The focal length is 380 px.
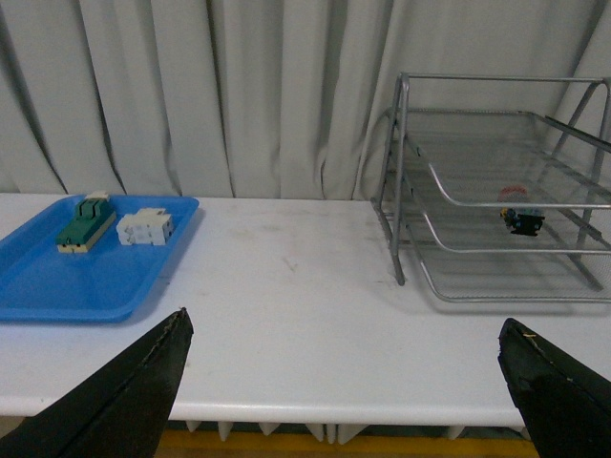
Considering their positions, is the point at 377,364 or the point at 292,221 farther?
the point at 292,221

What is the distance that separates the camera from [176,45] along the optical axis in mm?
581

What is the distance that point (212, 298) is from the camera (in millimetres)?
503

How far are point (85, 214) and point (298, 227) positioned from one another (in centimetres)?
35.2

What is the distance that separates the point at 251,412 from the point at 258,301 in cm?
16.2

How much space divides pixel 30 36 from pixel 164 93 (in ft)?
0.698

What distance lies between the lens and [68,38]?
588mm

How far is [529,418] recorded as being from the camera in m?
0.086

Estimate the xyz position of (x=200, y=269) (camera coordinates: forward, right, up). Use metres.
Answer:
(0.557, -0.152, -0.051)

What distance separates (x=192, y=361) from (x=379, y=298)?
0.246 m

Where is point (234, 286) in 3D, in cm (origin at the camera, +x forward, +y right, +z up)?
(52.3, -9.7, -7.1)

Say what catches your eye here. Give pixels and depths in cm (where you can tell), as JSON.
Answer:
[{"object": "button", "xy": [520, 217]}, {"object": "white terminal block", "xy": [145, 226], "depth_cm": 58.6}, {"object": "blue tray", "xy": [38, 286], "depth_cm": 51.6}, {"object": "green-and-cream switch block", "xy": [84, 220], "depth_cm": 61.1}, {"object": "rack", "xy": [397, 181], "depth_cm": 54.5}]

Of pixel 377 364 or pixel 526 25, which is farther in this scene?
pixel 526 25

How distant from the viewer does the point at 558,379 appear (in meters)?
0.078

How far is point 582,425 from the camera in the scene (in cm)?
7.2

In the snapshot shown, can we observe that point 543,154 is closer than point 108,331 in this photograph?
No

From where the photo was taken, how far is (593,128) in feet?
2.038

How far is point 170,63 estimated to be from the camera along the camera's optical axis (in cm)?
59.5
